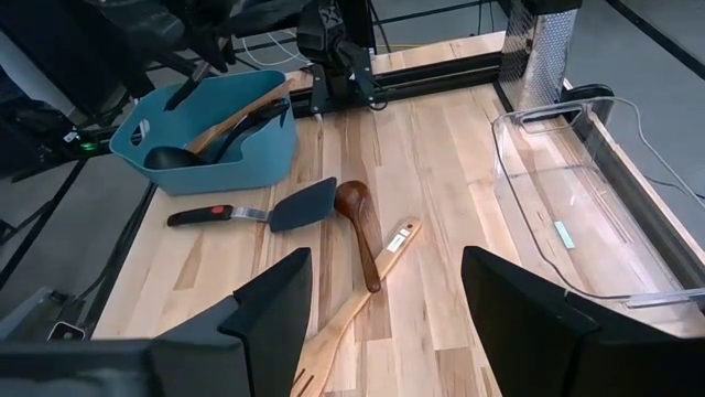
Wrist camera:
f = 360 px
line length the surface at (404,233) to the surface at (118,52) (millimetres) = 570
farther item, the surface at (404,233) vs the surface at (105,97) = surface at (105,97)
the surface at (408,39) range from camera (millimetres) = 2685
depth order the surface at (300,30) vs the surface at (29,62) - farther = surface at (29,62)
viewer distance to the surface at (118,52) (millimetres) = 602
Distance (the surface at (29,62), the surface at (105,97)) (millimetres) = 474
